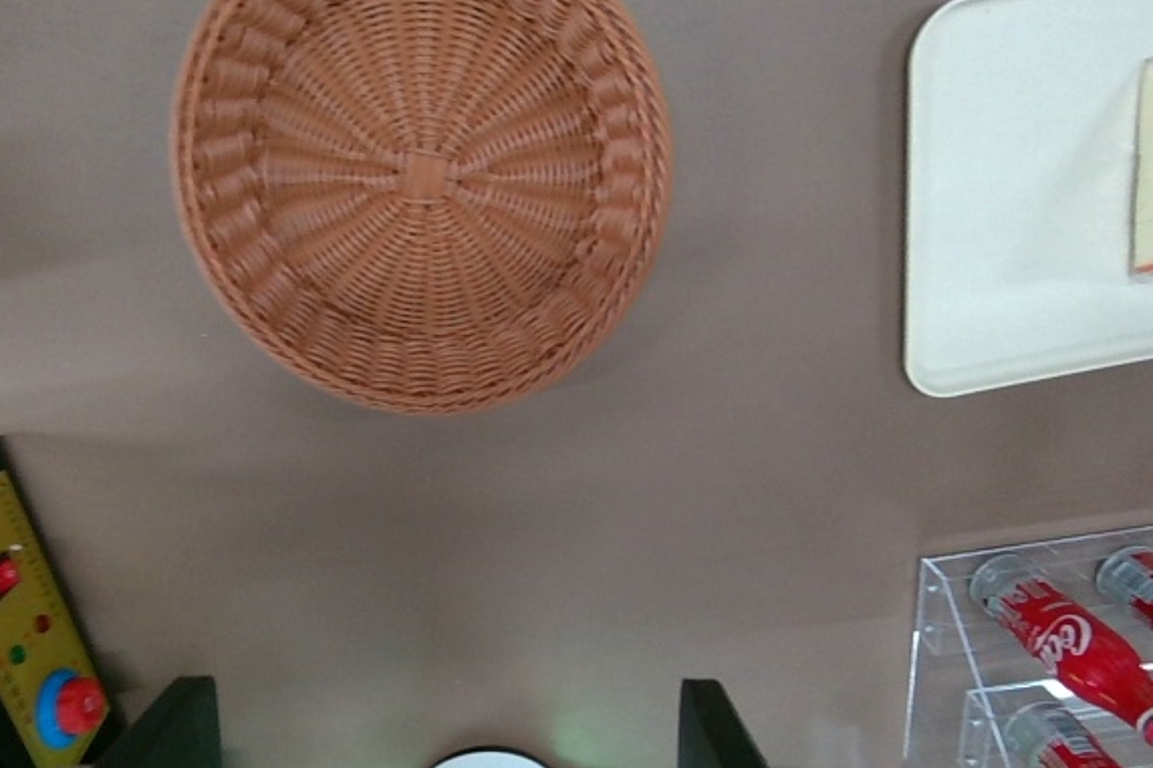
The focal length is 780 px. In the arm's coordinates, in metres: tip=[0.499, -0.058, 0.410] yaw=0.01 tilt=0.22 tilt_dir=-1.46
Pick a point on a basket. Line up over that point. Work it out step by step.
Basket: at (418, 170)
Going straight down, the gripper lands at: (478, 296)
Error right in the picture ≈ -0.036 m
Error up in the picture ≈ 0.082 m
Picture right, in the arm's axes = (cos(yaw), sin(yaw)) = (cos(0.01), sin(0.01)) = (1.000, 0.010)
Picture up, in the arm's axes = (-sin(yaw), cos(yaw)) = (-0.010, 1.000)
Move = error right · picture right + error up · picture up = -0.036 · (1.000, 0.010) + 0.082 · (-0.010, 1.000) = (-0.037, 0.082) m
Target = tip + move = (0.499, -0.058) + (-0.037, 0.082) = (0.462, 0.024) m
Distance to move = √((-0.037)² + 0.082²) = 0.090 m
Lined up before moving (within 0.02 m)? 0.090 ≥ 0.02, so no
